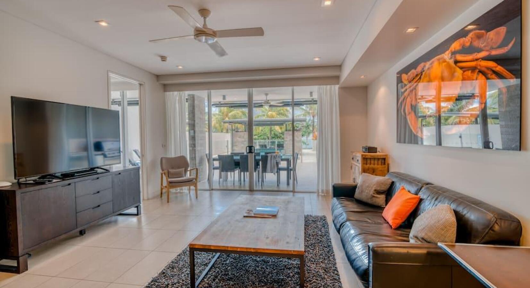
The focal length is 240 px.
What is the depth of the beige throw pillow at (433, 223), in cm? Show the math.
Endpoints: (410, 230), (456, 230)
Actual size ≈ 33.9 cm
Size in pixels = 456 - 410 = 46 px
Depth = focal length × actual size / size in pixels = 240 × 33.9 / 46 = 176.9 cm
